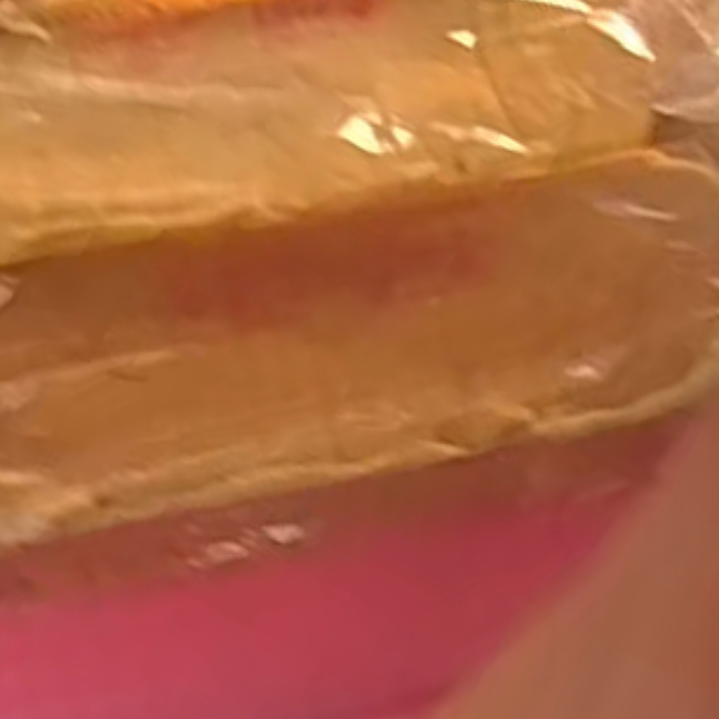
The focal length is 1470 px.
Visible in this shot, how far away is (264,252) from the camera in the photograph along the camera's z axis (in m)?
0.558

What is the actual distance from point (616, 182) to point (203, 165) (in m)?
0.157

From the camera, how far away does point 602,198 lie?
571mm

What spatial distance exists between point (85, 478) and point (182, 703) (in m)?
0.139

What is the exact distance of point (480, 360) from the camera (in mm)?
547

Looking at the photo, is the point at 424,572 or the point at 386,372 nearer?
the point at 386,372

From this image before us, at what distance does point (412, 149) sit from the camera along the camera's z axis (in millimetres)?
571

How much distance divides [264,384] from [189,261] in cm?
5.5

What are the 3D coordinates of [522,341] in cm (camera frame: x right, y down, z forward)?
(6.1, -0.6, 55.1)

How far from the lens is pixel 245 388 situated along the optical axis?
21.16 inches

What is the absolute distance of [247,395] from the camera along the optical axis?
1.759 feet

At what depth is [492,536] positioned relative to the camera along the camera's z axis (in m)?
0.645

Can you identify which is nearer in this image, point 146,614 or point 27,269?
point 27,269

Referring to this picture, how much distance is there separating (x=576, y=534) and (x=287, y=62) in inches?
9.22

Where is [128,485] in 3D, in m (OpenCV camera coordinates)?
(-0.083, 0.045, 0.523)

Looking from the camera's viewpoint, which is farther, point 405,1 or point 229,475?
point 405,1

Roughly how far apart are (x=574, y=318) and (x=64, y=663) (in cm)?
25.7

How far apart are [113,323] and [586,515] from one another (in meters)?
0.230

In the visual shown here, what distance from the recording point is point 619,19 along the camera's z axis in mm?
587

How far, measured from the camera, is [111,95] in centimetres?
56.4

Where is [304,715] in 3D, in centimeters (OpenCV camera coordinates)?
(-2.4, 15.6, 63.1)
